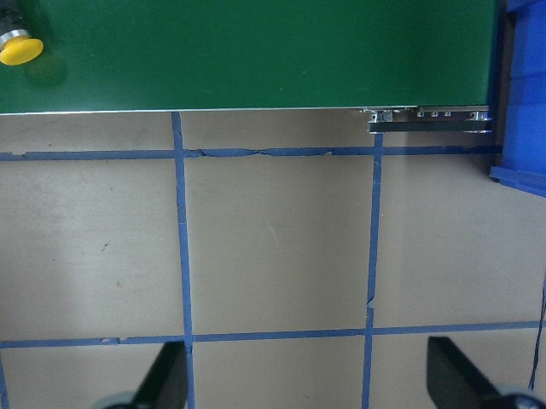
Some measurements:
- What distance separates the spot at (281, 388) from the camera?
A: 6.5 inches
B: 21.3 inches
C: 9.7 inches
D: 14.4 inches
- B: 21.3 inches
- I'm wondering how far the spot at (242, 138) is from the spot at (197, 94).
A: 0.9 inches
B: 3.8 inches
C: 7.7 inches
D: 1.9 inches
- B: 3.8 inches
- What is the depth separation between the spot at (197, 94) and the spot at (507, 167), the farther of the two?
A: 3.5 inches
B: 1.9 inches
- A: 3.5 inches
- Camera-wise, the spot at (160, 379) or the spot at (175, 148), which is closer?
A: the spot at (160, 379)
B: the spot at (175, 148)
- A: the spot at (160, 379)
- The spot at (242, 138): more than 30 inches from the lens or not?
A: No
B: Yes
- A: No
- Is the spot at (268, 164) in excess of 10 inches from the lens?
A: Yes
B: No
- A: Yes
